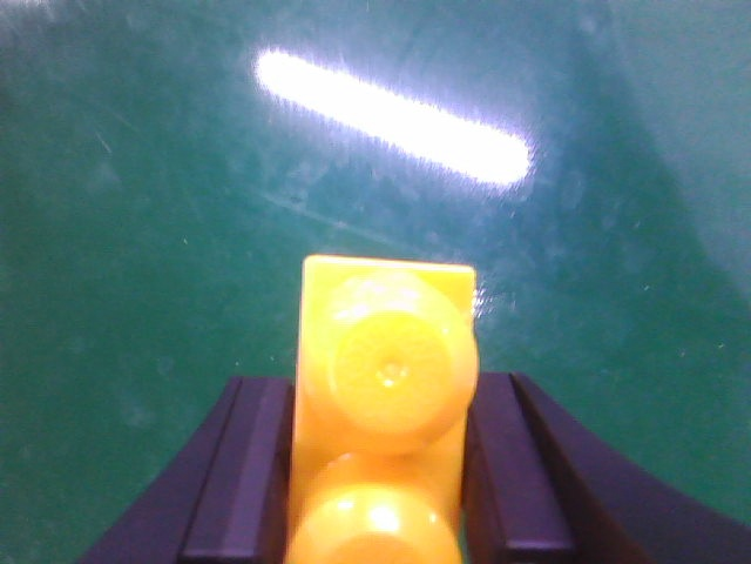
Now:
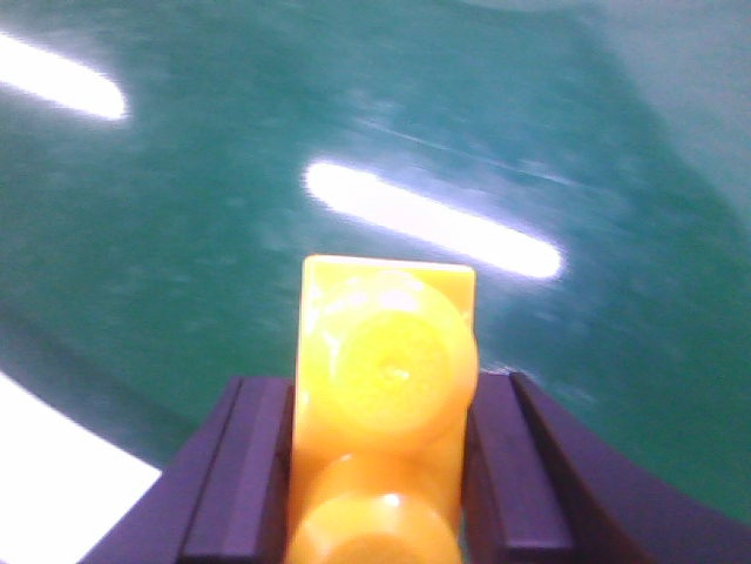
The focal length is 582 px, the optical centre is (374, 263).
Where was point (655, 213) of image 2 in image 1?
[646, 340]
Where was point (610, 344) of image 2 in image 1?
hidden
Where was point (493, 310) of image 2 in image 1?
hidden
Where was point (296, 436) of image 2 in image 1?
moved
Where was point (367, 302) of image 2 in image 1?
moved
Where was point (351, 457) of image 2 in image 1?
moved
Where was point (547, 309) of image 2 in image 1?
hidden
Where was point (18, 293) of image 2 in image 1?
out of view
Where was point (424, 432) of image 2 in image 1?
moved
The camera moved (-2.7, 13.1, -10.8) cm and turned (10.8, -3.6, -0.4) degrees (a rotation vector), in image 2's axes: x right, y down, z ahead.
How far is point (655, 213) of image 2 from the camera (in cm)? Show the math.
Match in image 1: (646, 340)
Lens distortion: small
Without the rotation = (646, 340) rotated by (-10.8, 3.6, 0.4) degrees = (705, 463)
Shift in y = 463 - 213 = 250 px
Pixels from centre = 463 - 263 = 200 px
Depth = (focal length * move down - pixels from centre * move ahead) / shift = (582 * 13.1 - 200 * (-10.8)) / 250 = (7624.2 - (-2160)) / 250 = 9784.2 / 250 = 39.1 cm
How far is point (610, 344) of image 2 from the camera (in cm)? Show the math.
Match in image 1: hidden, so can't triangulate
Depth by eye ~ 34.5 cm
